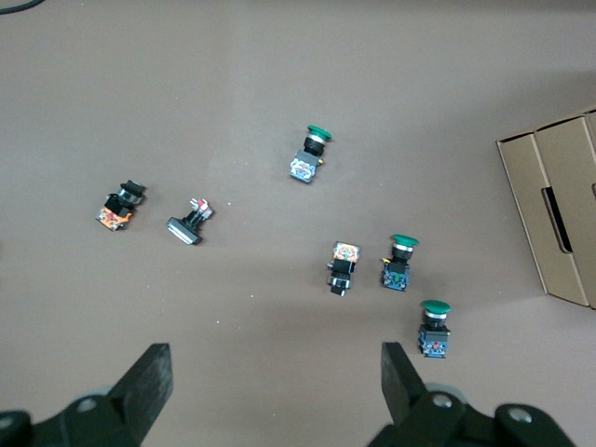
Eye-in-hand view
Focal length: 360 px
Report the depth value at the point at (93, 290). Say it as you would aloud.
Fifty-six centimetres

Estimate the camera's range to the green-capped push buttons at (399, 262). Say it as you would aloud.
Fifty-three centimetres

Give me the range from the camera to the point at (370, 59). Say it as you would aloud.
Fifty-three centimetres

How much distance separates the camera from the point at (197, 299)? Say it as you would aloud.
Fifty-six centimetres

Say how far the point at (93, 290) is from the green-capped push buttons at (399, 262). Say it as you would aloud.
Forty-seven centimetres

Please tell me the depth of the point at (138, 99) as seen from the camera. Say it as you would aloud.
Fifty-five centimetres

